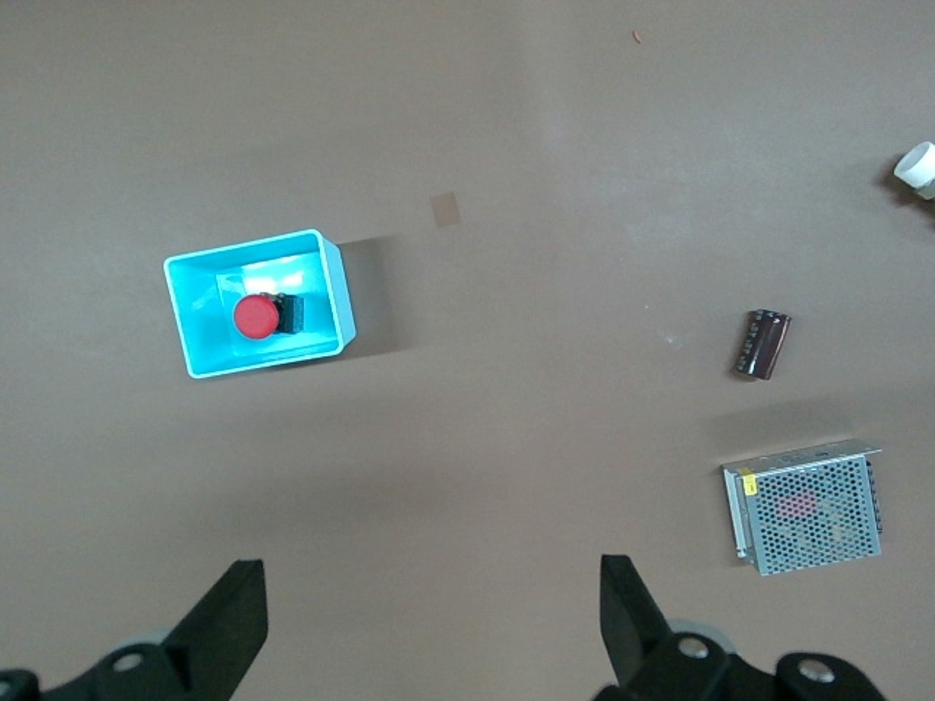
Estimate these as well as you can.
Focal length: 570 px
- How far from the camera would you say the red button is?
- around 48.2 cm
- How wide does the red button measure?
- around 3.9 cm
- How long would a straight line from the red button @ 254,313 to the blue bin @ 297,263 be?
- around 9.2 cm
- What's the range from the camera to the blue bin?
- around 55.6 cm
